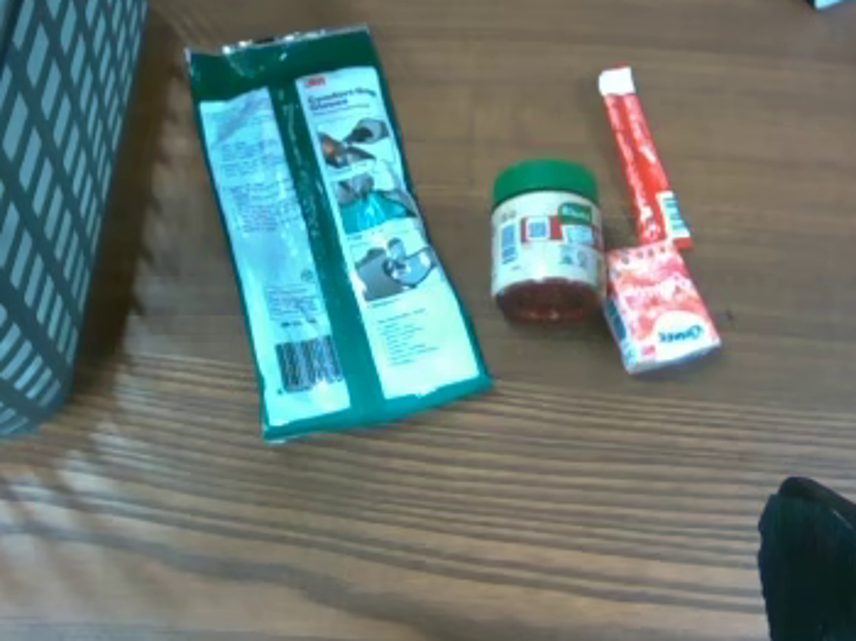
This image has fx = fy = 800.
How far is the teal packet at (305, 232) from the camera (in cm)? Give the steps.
Actual span ≈ 12.3 cm
Edge pixels: (231, 248), (418, 210)
Span in pixels = √((418 - 231)² + (248 - 210)²) = 191 px
Distance = focal length × actual span / span in pixels = 800 × 12.3 / 191 = 51.5 cm
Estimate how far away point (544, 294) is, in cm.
46.7
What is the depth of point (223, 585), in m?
0.433
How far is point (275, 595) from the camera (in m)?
0.432
